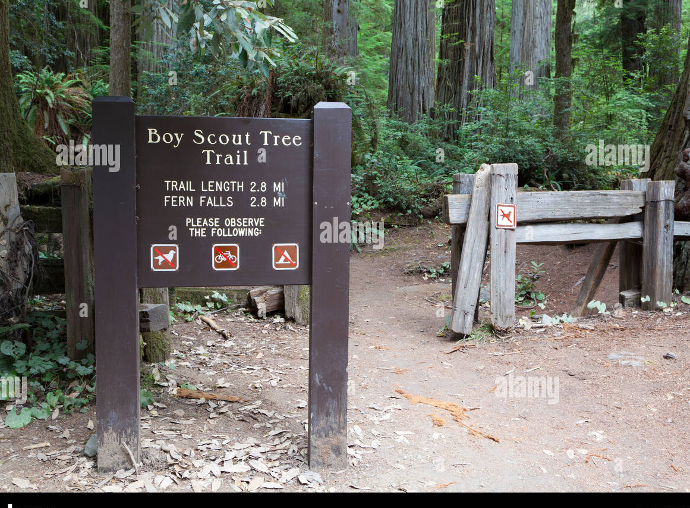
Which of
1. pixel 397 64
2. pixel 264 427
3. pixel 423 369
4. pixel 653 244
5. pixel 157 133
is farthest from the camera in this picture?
pixel 397 64

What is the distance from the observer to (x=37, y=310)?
5.18 meters

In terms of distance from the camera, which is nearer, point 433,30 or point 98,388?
point 98,388

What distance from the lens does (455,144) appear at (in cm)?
1488

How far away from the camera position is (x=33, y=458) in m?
3.59

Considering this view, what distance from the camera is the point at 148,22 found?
445 cm

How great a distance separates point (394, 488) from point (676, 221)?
5.58m

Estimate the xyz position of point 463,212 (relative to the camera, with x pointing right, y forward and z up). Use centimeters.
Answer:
(135, 640, 47)

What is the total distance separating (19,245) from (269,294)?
2.91 meters

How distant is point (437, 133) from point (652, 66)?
5.49 metres

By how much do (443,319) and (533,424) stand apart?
3.28m

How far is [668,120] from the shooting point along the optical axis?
26.4ft

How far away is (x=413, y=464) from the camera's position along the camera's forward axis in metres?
3.67

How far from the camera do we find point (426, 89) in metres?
15.9

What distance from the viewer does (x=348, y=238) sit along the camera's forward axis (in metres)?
3.51

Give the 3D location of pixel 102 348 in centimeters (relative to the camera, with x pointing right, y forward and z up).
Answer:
(-146, 341, -57)

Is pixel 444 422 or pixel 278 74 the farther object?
pixel 278 74

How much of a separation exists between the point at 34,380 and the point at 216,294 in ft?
9.14

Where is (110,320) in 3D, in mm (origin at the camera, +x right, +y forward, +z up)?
(-1400, 3393, -400)

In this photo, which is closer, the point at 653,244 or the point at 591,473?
the point at 591,473

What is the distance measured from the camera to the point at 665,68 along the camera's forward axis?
13.6 meters

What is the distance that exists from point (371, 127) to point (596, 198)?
7.43 metres

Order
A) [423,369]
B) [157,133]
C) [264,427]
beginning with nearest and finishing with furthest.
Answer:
1. [157,133]
2. [264,427]
3. [423,369]
